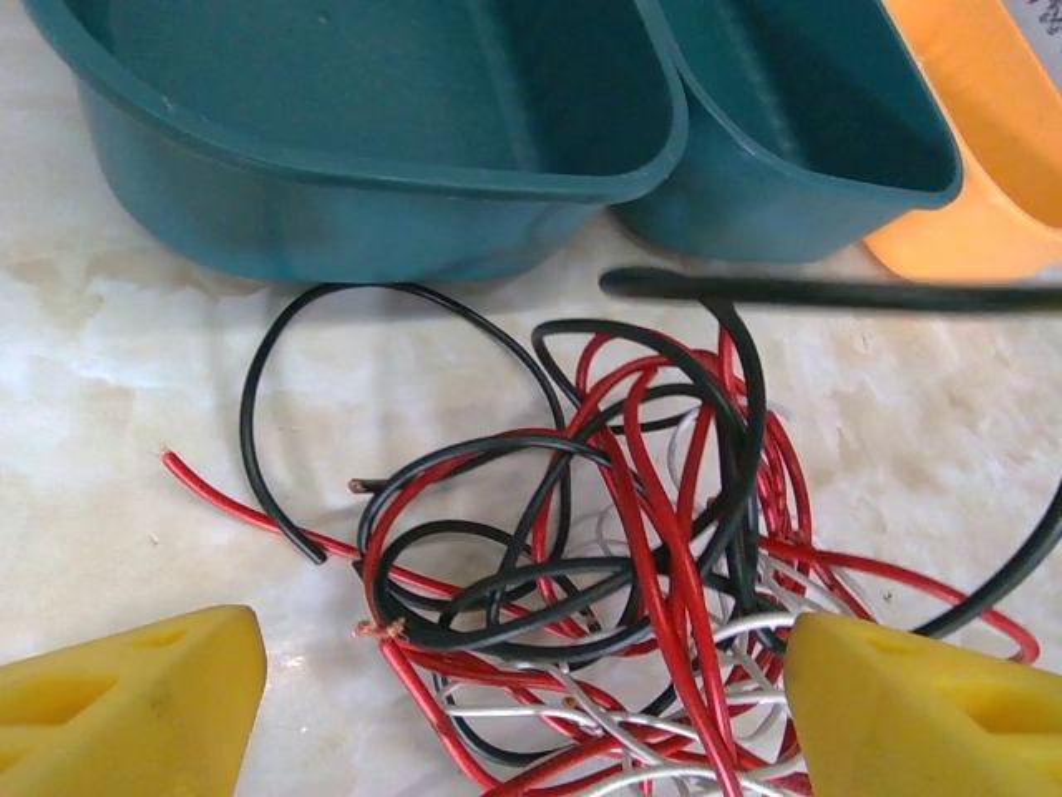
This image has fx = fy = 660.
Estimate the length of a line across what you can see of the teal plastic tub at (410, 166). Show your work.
Real span ~ 14.9 cm
Edge pixels: (93, 141), (684, 141)
Span in pixels = 684 - 93 = 591 px
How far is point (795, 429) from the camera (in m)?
0.262
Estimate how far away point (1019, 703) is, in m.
0.070
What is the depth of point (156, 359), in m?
0.164
